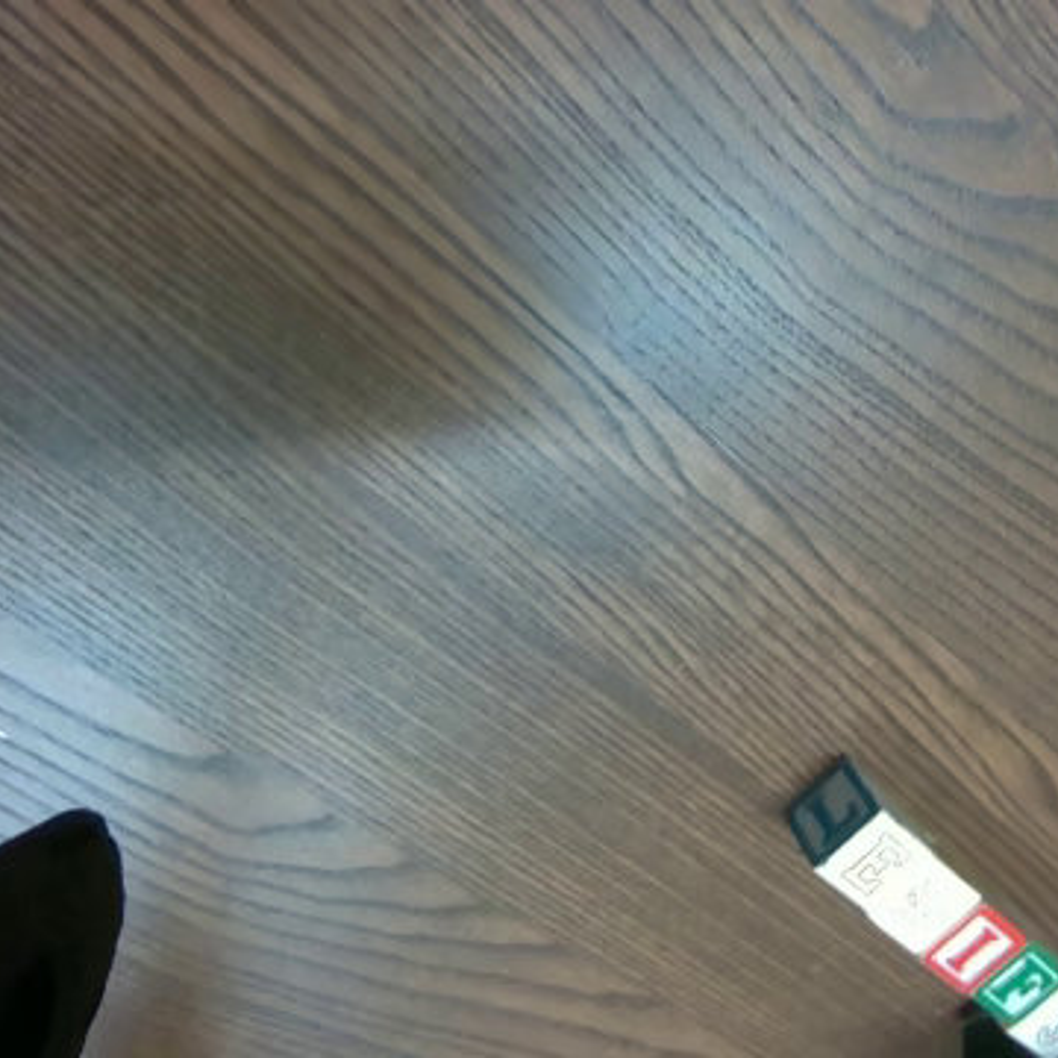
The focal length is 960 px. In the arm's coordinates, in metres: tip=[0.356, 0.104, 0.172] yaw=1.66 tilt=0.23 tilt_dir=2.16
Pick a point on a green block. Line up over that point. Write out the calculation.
Green block: pixel (1018, 988)
Spot straight below the gripper: (472, 434)
Error right in the picture ≈ 0.184 m
Error up in the picture ≈ -0.203 m
Picture right, in the arm's axes = (cos(yaw), sin(yaw)) = (cos(1.66), sin(1.66)) = (-0.089, 0.996)
Picture up, in the arm's axes = (-sin(yaw), cos(yaw)) = (-0.996, -0.089)
Move = error right × picture right + error up × picture up = 0.184 × (-0.089, 0.996) + (-0.203) × (-0.996, -0.089) = (0.186, 0.201) m
Goal = tip + move = (0.356, 0.104) + (0.186, 0.201) = (0.542, 0.305) m
Distance to move = √(0.186² + 0.201²) = 0.274 m
Lined up to begin with (within 0.02 m)? 0.274 ≥ 0.02, so no
